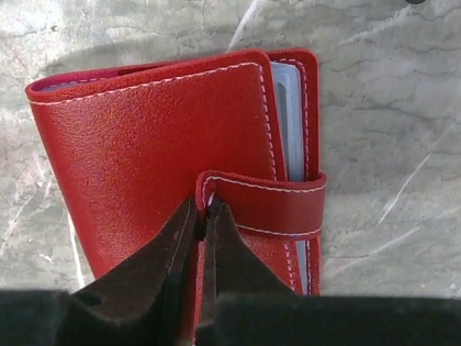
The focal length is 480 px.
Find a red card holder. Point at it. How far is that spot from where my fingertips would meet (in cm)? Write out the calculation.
Where the fingertips would meet: pixel (201, 211), depth: about 14.9 cm
Red card holder: pixel (158, 131), depth: about 13.5 cm
Ahead = object depth - fingertip depth = 13.5 - 14.9 = -1.4 cm
Right of the fingertips: about -1.2 cm
Down from the fingertips: about -2.4 cm
Total distance = sqrt(ahead^2 + right^2 + down^2) = sqrt((-1.4)^2 + (-1.2)^2 + (-2.4)^2) = 3.0 cm
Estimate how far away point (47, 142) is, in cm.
13.9
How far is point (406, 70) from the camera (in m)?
0.143
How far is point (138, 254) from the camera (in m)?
0.098
